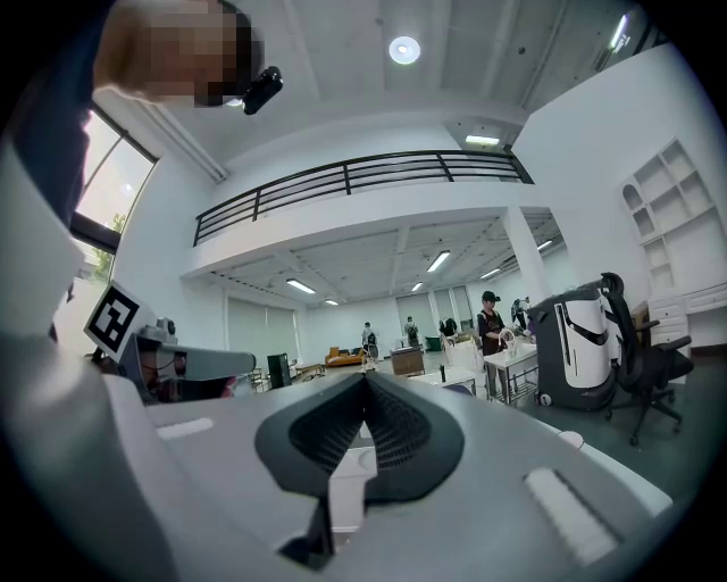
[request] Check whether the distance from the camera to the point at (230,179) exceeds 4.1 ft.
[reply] yes
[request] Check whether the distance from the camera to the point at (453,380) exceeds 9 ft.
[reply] no
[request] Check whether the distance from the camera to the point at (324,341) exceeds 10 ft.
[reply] yes
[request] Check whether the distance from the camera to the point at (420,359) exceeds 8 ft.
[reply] yes
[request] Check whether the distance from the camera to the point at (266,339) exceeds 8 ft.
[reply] yes
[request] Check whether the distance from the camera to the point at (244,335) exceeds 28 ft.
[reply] no
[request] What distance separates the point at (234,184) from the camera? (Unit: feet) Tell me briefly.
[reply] Estimated at 7.9 ft.
